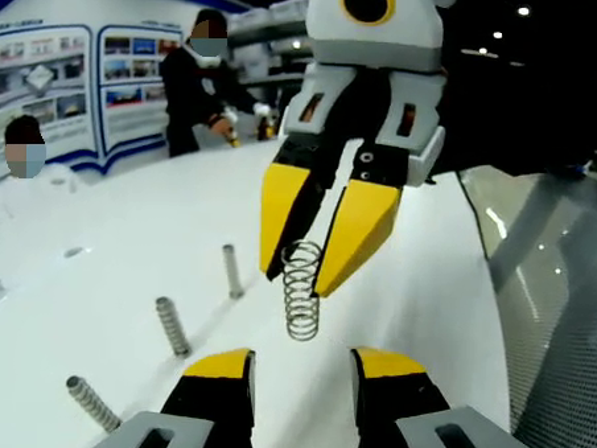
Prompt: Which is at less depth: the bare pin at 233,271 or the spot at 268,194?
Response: the spot at 268,194

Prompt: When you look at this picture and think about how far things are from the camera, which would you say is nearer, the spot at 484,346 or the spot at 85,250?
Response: the spot at 484,346

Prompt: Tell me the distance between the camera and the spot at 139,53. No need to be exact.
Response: approx. 71 inches

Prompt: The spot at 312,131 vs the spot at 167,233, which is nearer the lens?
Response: the spot at 312,131

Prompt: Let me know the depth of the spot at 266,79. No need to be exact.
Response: approx. 87 inches

